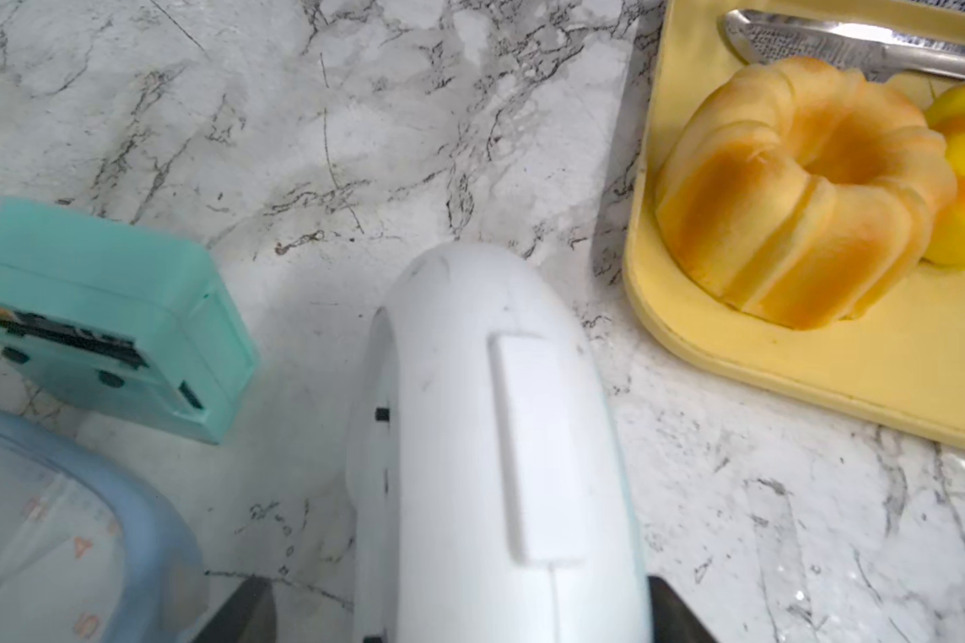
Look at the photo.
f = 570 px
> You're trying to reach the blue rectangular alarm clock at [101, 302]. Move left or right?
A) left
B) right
A)
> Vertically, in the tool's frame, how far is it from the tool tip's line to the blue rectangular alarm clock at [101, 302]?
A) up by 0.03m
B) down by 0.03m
A)
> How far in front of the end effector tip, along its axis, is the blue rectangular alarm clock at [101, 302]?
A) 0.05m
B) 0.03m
A)
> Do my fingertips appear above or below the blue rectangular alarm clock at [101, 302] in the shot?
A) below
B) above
A)
